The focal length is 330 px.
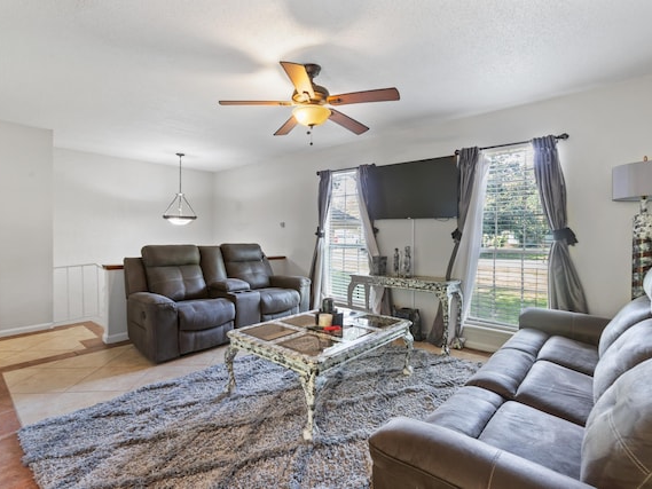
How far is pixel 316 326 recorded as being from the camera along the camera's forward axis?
269 cm

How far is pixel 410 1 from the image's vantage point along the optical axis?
1.90 m

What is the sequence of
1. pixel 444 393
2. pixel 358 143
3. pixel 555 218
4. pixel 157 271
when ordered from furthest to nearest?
pixel 358 143 → pixel 157 271 → pixel 555 218 → pixel 444 393

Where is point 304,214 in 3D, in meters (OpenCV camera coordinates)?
(-0.35, -0.48, 5.45)

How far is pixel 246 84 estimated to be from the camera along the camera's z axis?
2.96 meters

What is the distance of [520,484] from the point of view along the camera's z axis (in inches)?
35.6

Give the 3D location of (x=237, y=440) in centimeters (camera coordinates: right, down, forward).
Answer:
(-53, 119, 204)

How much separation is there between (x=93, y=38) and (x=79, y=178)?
4.12 m

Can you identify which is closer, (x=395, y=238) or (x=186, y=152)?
(x=395, y=238)

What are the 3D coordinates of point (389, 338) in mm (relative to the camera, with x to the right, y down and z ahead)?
(504, 748, 2652)

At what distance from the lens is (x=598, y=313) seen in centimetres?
301

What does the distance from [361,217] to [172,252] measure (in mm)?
2460

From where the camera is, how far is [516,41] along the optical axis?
2.27 metres

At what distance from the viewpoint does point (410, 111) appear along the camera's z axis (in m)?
3.60

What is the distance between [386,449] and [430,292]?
2.80 metres

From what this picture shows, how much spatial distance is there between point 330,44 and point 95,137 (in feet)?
13.4

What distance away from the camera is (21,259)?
4230 mm

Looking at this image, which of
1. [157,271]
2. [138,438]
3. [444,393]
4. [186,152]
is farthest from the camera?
[186,152]

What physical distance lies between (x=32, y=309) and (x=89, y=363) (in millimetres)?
1796

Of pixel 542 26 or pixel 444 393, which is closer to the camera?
pixel 542 26

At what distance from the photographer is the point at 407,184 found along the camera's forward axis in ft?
13.5

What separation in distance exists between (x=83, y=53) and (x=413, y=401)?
11.6ft

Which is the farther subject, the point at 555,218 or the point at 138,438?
the point at 555,218
